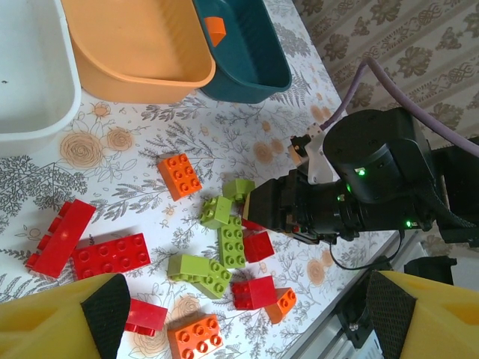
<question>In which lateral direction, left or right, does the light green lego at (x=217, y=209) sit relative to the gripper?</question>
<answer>left</answer>
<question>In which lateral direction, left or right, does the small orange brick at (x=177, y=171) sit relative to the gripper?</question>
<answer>left</answer>
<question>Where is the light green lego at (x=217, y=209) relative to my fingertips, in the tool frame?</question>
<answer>3.1 cm left, 10.4 cm down, 21.7 cm forward</answer>
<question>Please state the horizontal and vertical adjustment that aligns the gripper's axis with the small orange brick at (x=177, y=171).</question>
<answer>7.6 cm left, 6.3 cm down</answer>
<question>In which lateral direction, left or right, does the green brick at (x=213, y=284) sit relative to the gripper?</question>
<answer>left</answer>
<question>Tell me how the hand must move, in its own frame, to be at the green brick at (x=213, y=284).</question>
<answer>3.3 cm left, 16.7 cm down, 16.4 cm forward</answer>
